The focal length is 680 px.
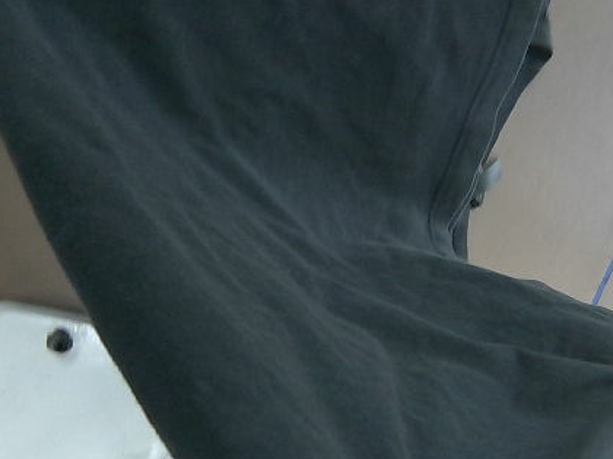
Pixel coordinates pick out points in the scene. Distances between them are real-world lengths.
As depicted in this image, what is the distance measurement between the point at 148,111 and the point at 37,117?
6.4 cm

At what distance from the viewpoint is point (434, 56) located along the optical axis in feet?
1.380

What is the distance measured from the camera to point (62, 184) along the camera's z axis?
24.3 centimetres

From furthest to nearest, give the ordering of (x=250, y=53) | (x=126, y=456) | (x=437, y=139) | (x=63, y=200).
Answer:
(x=437, y=139) > (x=126, y=456) > (x=250, y=53) > (x=63, y=200)

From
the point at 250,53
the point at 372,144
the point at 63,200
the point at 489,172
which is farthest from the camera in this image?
the point at 489,172

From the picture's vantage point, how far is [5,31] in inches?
10.55

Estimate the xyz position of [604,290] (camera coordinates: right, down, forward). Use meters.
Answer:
(0.289, 0.059, 0.645)

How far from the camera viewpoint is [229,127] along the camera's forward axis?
343 millimetres

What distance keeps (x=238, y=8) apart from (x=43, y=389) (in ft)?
0.699

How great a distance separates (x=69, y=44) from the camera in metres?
0.293

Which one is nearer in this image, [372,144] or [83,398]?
[83,398]

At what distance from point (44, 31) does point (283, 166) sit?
0.134 metres

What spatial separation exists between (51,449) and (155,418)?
0.175 metres

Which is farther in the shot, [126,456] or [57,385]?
[126,456]

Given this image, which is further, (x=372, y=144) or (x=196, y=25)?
(x=372, y=144)

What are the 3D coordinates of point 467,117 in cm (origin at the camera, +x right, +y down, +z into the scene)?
(10.7, -7.5, 45.2)

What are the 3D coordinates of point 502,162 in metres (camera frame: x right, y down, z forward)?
(0.147, -0.050, 0.505)

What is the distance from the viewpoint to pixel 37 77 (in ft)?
0.867

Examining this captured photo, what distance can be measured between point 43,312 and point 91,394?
0.180 ft

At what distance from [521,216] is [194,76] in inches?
12.31

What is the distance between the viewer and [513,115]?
1.629ft

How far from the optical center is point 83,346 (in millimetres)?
349

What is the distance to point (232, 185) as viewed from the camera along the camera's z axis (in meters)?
0.337
